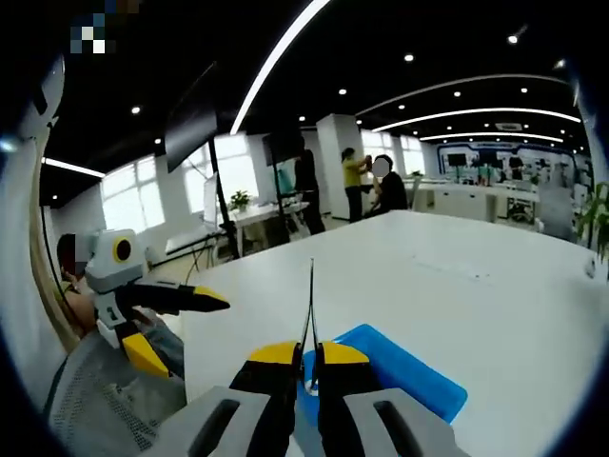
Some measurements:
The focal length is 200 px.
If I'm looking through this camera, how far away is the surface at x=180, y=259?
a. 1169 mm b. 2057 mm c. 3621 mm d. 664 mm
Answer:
c. 3621 mm
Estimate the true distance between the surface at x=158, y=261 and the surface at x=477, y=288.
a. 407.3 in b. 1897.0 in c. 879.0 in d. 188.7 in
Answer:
d. 188.7 in
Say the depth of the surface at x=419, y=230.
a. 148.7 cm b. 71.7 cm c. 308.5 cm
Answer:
b. 71.7 cm
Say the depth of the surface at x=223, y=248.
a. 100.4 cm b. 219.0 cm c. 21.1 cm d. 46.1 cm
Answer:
b. 219.0 cm
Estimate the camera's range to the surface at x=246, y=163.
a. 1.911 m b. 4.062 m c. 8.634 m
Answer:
b. 4.062 m
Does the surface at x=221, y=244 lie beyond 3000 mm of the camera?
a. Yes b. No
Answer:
b. No
